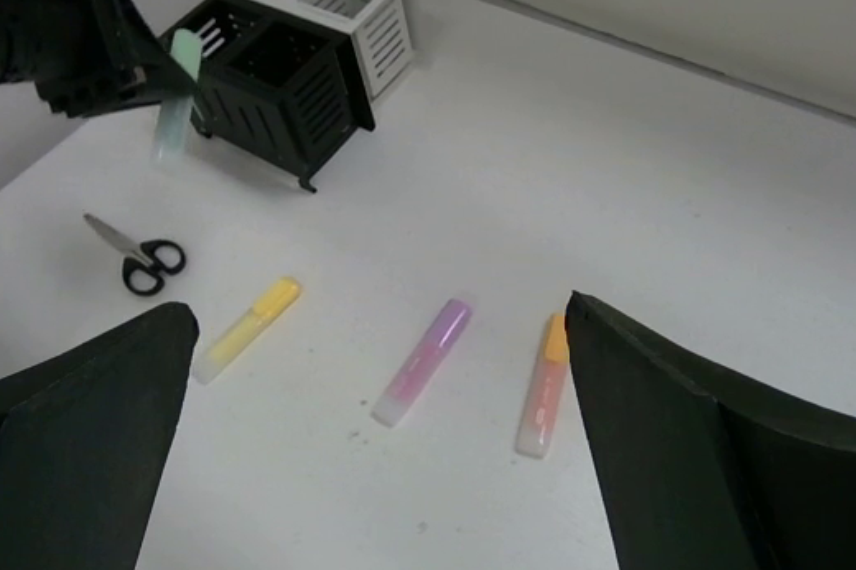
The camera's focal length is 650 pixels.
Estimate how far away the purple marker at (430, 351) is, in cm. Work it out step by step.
Physical size ≈ 12.2 cm
Opposite edges: (381, 422), (464, 304)
Size in pixels = √((464 − 381)² + (422 − 304)²) = 144 px
Depth = focal length × physical size / size in pixels = 650 × 12.2 / 144 = 55.1 cm
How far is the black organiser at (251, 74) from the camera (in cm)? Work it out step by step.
Physical size ≈ 14.5 cm
Opposite edges: (237, 143), (301, 21)
Size in pixels = √((301 − 237)² + (143 − 21)²) = 138 px
Depth = focal length × physical size / size in pixels = 650 × 14.5 / 138 = 68.3 cm
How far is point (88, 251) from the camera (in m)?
0.69
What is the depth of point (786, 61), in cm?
64.5
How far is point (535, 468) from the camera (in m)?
0.48
